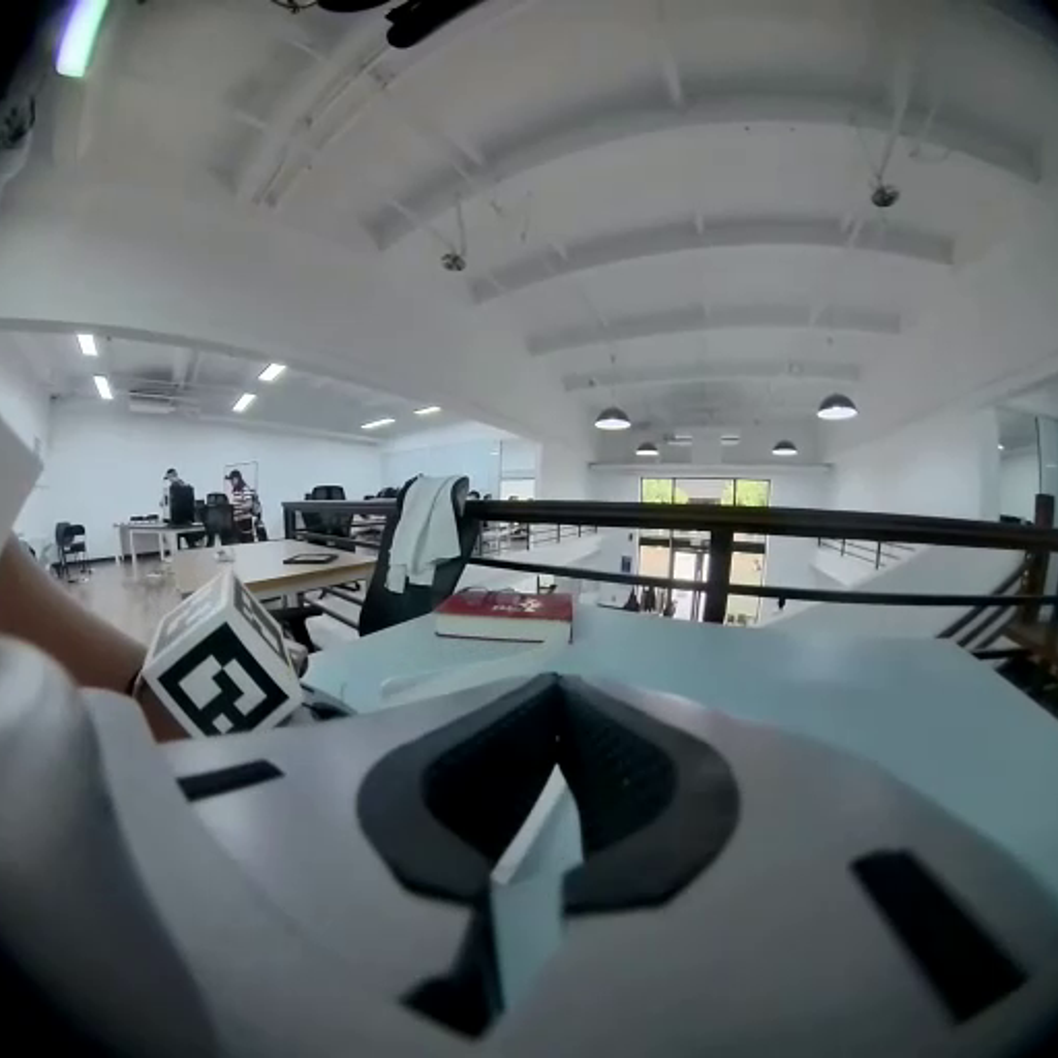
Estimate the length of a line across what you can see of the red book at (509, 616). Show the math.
True size ≈ 27.0 cm
Opposite edges: (434, 613), (571, 619)
Apparent size = sqrt((571 - 434)^2 + (619 - 613)^2) = 137 px
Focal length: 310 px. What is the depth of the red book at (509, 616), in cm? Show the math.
Depth = focal length * true size / apparent size = 310 * 27.0 / 137 = 61.1 cm
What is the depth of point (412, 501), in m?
1.10
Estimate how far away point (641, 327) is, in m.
4.04
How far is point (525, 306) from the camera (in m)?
3.75
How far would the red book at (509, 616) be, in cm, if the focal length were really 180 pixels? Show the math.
Depth = focal length * true size / apparent size = 180 * 27.0 / 137 = 35.5 cm
